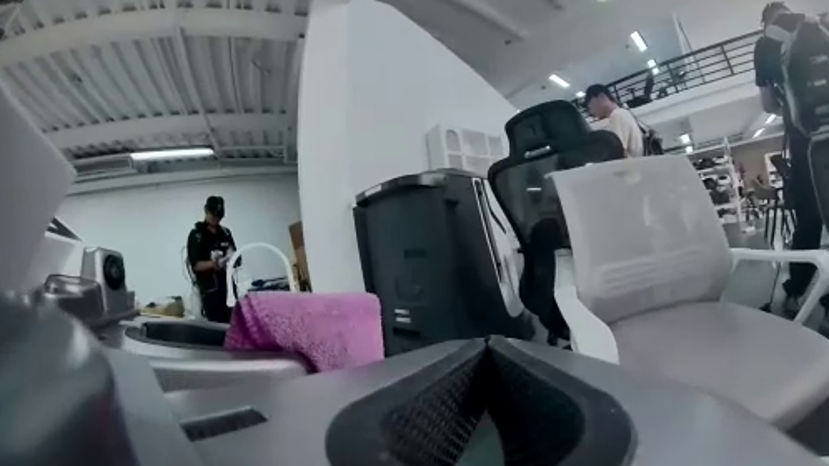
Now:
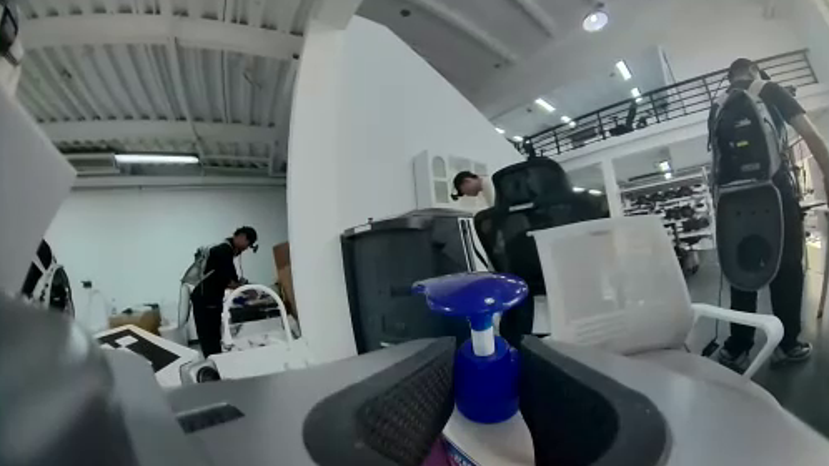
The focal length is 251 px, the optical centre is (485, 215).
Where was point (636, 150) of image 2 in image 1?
[656, 121]
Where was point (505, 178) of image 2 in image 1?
[518, 126]
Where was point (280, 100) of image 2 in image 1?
[290, 84]
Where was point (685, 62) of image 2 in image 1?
[701, 30]
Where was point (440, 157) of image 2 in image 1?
[453, 130]
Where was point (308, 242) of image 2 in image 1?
[320, 215]
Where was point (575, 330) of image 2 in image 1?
[601, 277]
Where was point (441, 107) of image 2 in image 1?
[452, 82]
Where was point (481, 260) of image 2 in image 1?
[497, 221]
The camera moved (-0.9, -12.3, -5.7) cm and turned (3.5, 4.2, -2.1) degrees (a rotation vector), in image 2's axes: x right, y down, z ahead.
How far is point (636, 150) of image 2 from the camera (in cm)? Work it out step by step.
Match in image 1: (656, 121)
Lens distortion: too large to triangulate
Depth by eye ~ 469.7 cm
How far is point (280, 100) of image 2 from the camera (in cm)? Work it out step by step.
Match in image 1: (290, 84)
Lens distortion: too large to triangulate
Depth by eye ~ 201.7 cm
